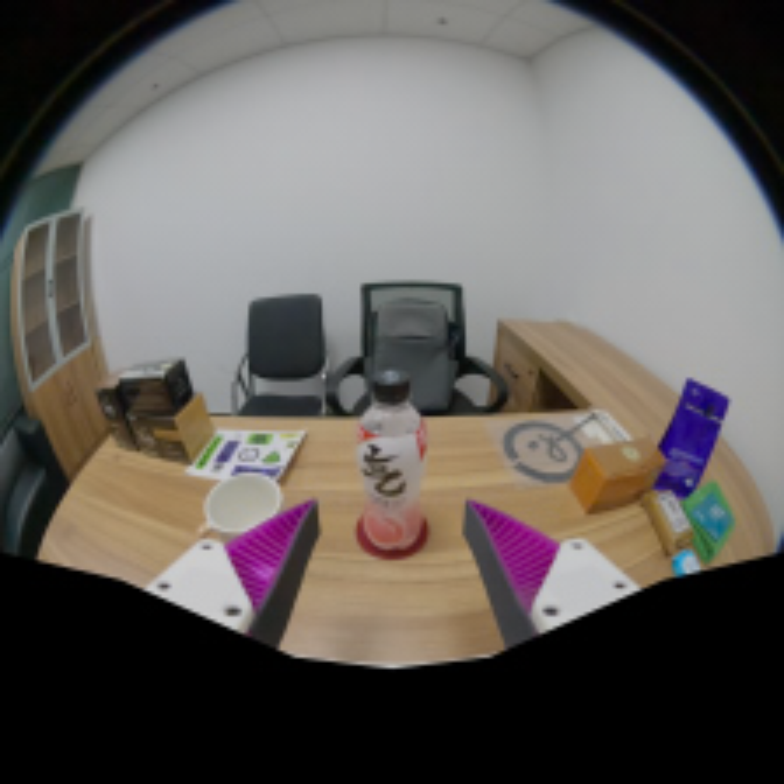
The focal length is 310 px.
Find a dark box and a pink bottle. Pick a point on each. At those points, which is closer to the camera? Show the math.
Dark box: pixel (162, 386), depth: about 37.6 cm
Pink bottle: pixel (393, 439), depth: about 24.3 cm
Depths: 24.3 < 37.6
Closer: pink bottle
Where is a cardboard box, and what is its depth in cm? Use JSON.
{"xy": [607, 477], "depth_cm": 30.8}
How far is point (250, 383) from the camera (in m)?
1.415
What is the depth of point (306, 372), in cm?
135.2
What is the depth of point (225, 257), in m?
1.378
